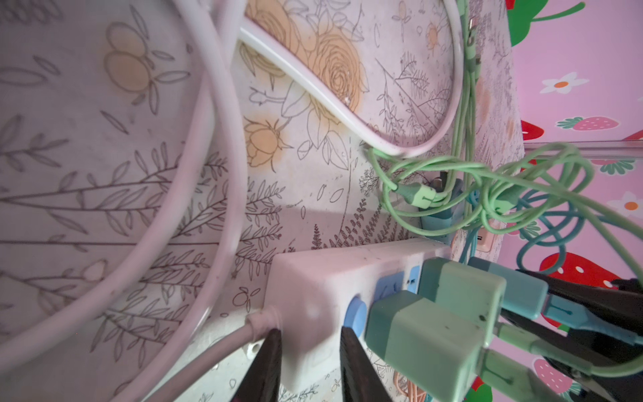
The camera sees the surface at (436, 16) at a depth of 17 cm.
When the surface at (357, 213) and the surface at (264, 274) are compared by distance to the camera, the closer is the surface at (264, 274).
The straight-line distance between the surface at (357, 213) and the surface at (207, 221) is 9 cm.
